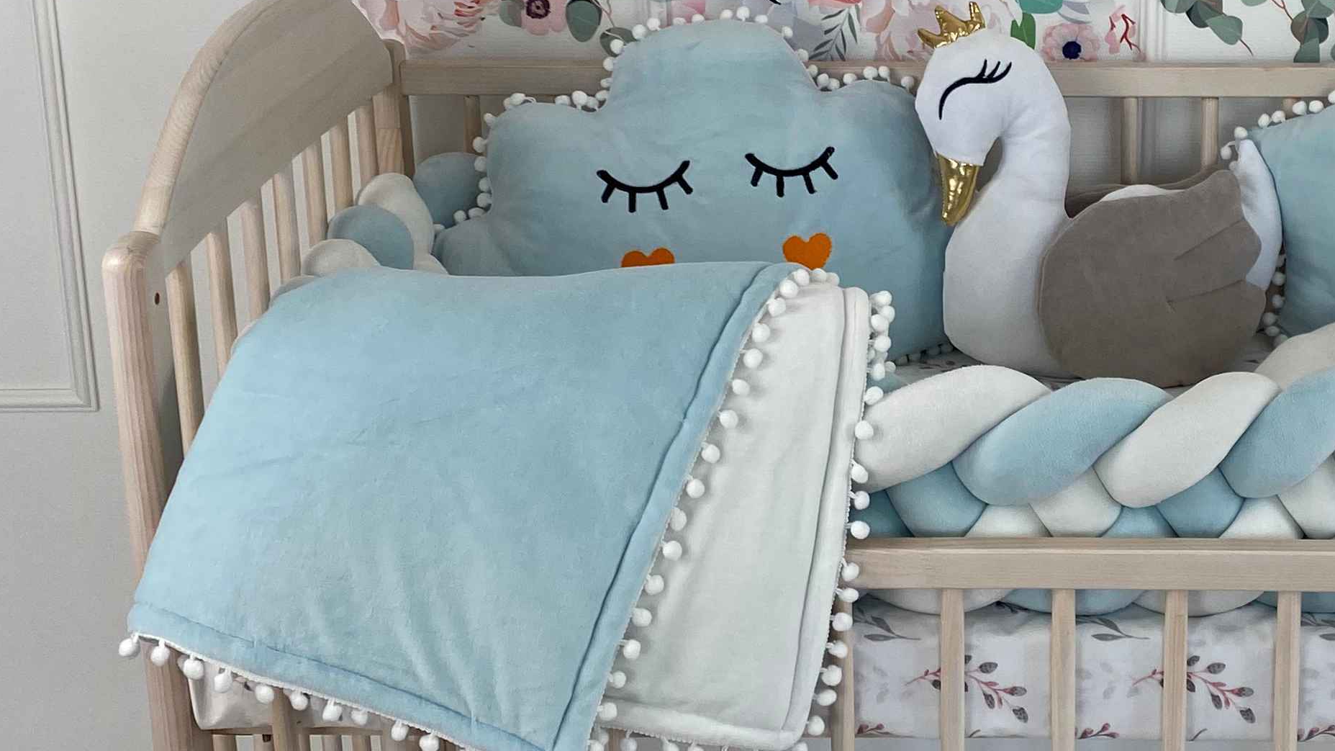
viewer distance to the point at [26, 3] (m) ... 2.41
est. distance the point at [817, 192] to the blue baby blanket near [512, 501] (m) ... 0.57
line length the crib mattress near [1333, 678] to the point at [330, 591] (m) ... 0.68
